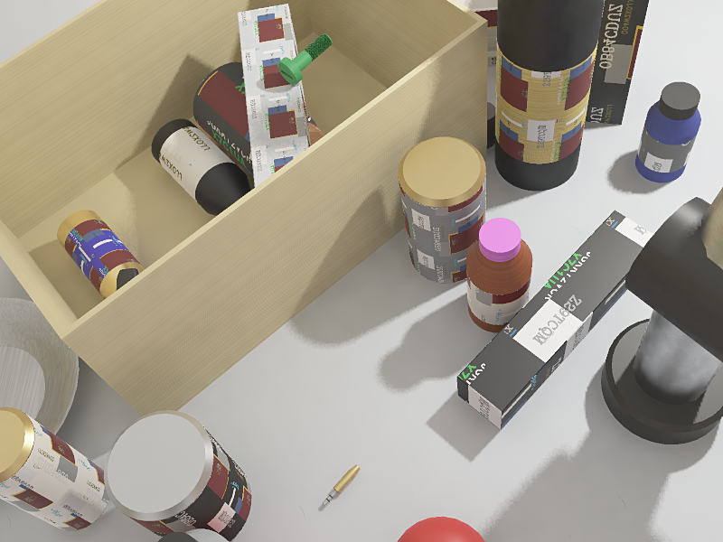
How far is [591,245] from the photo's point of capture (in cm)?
64.4

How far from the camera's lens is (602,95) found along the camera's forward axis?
721 millimetres

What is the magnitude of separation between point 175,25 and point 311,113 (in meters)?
0.153

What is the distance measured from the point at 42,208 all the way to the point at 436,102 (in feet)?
1.302

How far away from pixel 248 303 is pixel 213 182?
13.9cm

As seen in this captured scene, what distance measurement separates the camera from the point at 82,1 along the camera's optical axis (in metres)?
0.943

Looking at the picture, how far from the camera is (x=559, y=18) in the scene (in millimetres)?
557

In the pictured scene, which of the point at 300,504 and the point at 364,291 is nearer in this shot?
the point at 300,504

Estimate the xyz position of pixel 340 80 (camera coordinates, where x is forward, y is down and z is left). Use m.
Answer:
(0.820, -0.195, 0.022)

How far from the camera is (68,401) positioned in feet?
2.138

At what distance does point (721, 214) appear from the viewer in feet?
1.436

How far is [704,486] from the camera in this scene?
0.576 meters

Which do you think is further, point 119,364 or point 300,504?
point 300,504

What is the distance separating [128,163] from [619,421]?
51.9 cm

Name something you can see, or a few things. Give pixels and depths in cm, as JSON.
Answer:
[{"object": "box", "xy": [271, 90], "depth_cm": 66.8}, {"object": "can", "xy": [48, 474], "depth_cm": 54.0}]

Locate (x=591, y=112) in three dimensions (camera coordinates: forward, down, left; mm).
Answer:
(743, -147, -213)

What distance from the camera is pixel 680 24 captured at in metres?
0.802

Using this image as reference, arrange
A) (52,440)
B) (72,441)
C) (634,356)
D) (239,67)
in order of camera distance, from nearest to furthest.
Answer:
(52,440)
(634,356)
(72,441)
(239,67)
